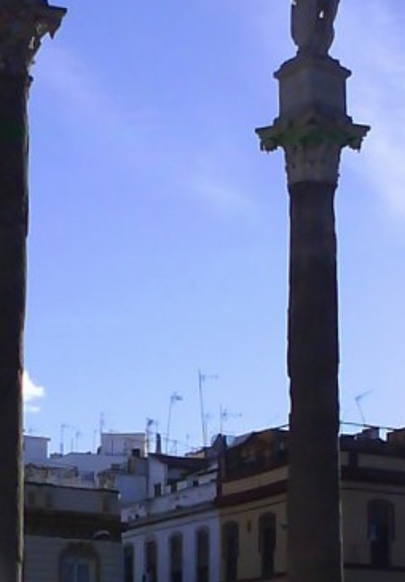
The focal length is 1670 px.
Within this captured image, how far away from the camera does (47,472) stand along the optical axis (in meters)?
63.7

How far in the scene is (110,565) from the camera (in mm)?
55631

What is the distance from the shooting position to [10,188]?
68.0 feet

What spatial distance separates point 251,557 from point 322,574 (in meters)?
41.3

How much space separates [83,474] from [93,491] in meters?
22.1

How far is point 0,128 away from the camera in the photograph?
20992mm

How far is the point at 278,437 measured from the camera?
65130 millimetres

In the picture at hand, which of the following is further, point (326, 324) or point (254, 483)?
point (254, 483)

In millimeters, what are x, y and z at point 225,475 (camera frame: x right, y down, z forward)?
(941, 7466, 67198)

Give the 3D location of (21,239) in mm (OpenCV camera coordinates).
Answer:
(-2234, -629, 20649)

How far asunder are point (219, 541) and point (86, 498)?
12603 millimetres

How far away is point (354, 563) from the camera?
60.7 m

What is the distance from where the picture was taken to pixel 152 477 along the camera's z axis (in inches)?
3099

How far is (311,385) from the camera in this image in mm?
24510

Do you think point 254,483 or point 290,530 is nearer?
point 290,530

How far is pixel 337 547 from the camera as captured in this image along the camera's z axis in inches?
954

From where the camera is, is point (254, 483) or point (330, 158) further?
point (254, 483)

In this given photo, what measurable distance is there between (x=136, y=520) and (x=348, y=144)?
48781 millimetres

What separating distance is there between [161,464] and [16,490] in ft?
191

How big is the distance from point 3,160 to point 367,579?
42.9 meters

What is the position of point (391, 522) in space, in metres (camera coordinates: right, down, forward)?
(7.05, 8.61, 62.01)
